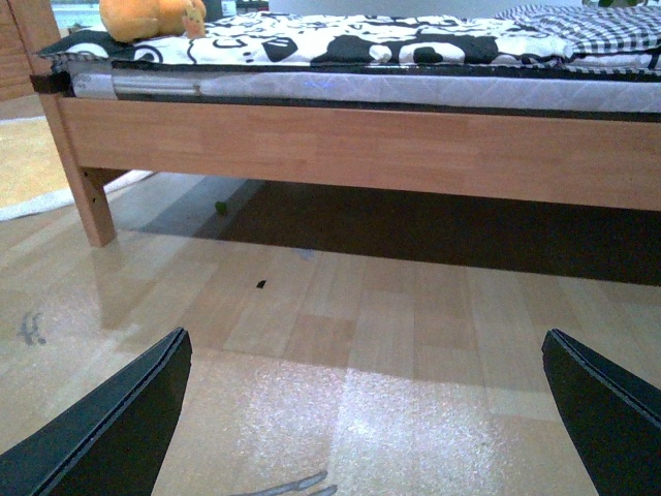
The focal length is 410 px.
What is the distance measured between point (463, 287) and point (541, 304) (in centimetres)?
17.6

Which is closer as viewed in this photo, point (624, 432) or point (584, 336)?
point (624, 432)

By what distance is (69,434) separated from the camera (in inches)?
2.57

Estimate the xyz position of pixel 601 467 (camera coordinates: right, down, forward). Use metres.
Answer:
(0.055, 0.044, 0.083)

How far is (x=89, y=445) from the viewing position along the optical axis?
0.06 m

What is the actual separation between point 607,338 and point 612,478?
930mm

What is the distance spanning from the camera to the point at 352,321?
0.90 metres

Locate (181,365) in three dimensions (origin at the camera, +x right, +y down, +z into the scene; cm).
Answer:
(-3.4, 2.5, 9.3)

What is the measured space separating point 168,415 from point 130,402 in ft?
0.05

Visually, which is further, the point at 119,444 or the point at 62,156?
the point at 62,156

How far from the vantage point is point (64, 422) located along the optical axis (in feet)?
0.22

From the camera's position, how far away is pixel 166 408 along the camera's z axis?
0.283 feet

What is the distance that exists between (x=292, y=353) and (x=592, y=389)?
30.01 inches

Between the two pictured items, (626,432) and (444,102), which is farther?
(444,102)

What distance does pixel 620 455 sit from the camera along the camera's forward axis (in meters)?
0.08

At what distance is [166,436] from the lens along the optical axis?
0.09 meters

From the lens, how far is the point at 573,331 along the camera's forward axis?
2.833 feet

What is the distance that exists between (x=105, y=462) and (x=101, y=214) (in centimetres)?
119.6

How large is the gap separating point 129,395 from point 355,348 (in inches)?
30.55

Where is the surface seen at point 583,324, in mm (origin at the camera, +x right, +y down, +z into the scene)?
(543, 155, 876)

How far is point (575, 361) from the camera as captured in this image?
8.8cm
